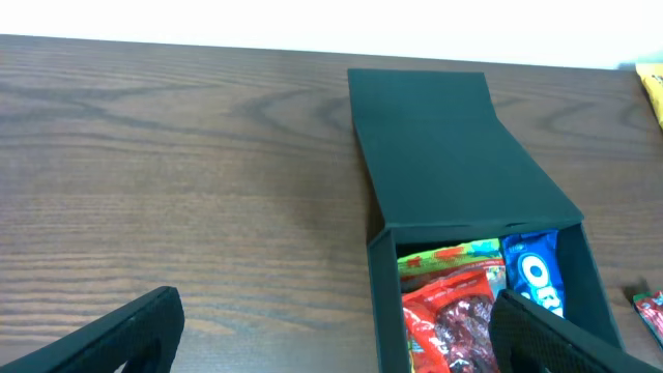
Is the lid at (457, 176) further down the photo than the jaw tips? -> no
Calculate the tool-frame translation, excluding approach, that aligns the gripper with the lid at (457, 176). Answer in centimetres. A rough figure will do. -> 13 cm to the right, 8 cm down
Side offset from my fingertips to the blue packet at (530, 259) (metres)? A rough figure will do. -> 0.20 m to the right
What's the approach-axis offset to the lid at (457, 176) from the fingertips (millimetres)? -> 255 mm
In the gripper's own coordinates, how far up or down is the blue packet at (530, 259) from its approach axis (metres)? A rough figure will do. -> 0.14 m down
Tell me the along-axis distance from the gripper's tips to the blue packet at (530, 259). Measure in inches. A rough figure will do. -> 8 in
